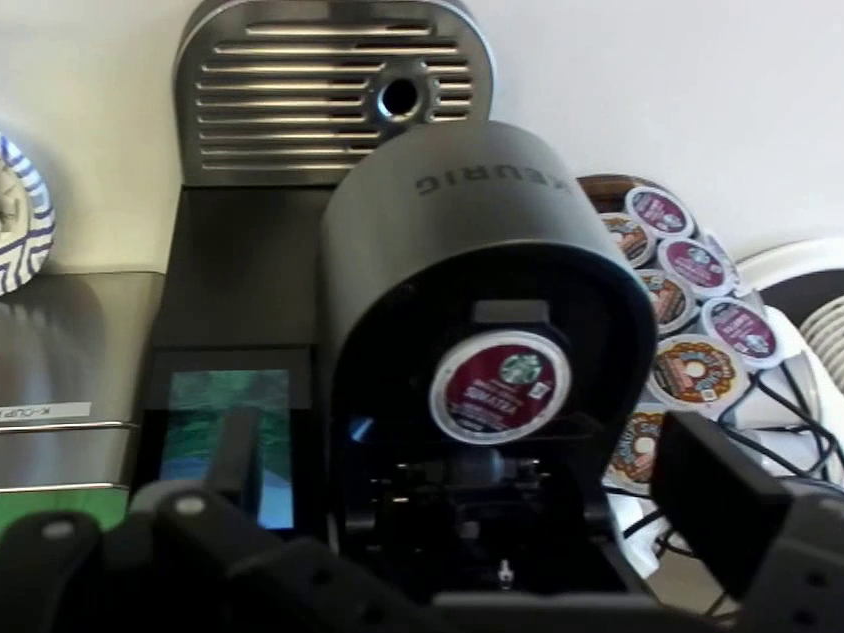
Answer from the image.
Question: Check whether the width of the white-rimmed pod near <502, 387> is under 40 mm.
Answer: no

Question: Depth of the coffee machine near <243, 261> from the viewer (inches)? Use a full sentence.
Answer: The distance from the camera to the coffee machine near <243, 261> is 16.8 in.

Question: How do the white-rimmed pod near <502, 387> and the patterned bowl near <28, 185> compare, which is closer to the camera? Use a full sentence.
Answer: Between the patterned bowl near <28, 185> and the white-rimmed pod near <502, 387>, the nearer to the camera turns out to be the white-rimmed pod.

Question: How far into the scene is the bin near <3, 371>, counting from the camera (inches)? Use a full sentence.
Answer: The bin near <3, 371> appears at a camera distance of 19.4 in.

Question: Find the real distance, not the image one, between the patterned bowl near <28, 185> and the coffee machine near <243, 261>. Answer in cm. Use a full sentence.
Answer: The actual distance between the patterned bowl near <28, 185> and the coffee machine near <243, 261> is close to 17.0 cm.

